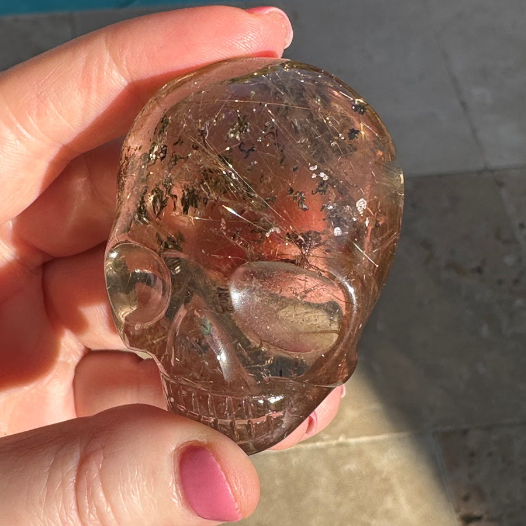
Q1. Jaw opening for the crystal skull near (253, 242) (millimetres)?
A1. 46 millimetres.

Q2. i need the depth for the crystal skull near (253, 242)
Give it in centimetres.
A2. 15.6 centimetres.

